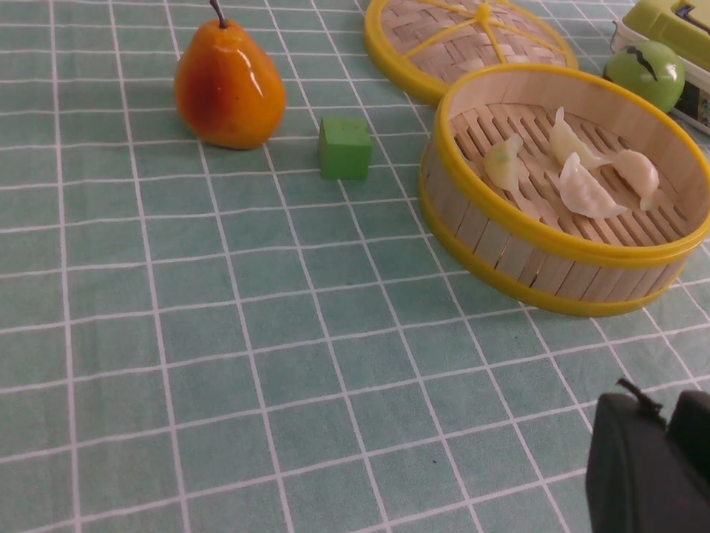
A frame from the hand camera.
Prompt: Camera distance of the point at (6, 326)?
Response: Around 39.8 centimetres.

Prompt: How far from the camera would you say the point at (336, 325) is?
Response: The depth is 44.1 centimetres.

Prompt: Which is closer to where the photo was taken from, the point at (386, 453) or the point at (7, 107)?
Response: The point at (386, 453), by the look of it.

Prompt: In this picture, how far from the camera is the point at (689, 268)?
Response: Maybe 55.3 centimetres.

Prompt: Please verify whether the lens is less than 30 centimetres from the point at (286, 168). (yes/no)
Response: no

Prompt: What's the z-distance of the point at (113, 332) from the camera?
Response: Looks like 40.8 centimetres.

